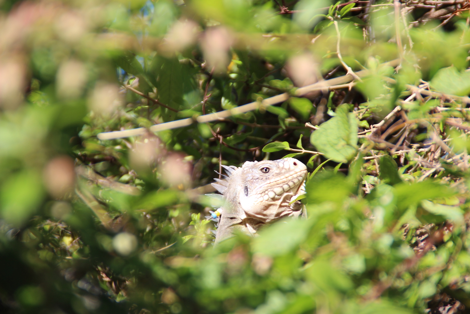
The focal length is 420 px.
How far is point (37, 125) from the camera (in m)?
0.282
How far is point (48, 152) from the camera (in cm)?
28.6
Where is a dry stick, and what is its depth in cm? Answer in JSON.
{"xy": [241, 108], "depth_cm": 51.7}
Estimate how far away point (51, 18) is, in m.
0.323
